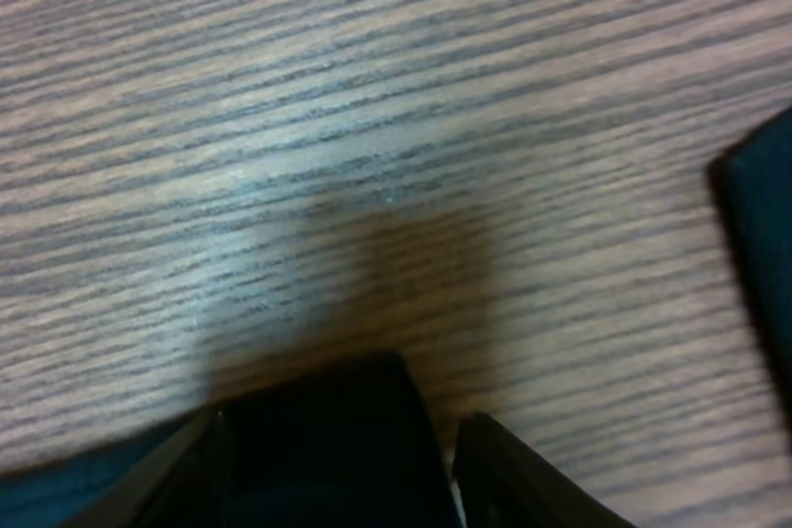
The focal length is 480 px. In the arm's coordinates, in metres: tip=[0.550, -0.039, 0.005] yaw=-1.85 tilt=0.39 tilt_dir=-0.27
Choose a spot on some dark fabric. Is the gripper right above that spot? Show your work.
Dark fabric: at (773, 166)
Going straight down, the gripper lands at: (342, 424)
Offset right in the image ≈ 0.084 m
Offset up in the image ≈ 0.054 m
Image right, in the arm's axes = (cos(yaw), sin(yaw)) = (cos(-1.85), sin(-1.85)) = (-0.276, -0.961)
Image up, in the arm's axes = (-sin(yaw), cos(yaw)) = (0.961, -0.276)
Move = offset right * image right + offset up * image up = 0.084 * (-0.276, -0.961) + 0.054 * (0.961, -0.276) = (0.029, -0.096) m
Target = tip + move = (0.550, -0.039) + (0.029, -0.096) = (0.579, -0.135) m
Length of the move = sqrt(0.029^2 + (-0.096)^2) = 0.100 m
Lined up (within 0.02 m)? 0.100 >= 0.02, so no
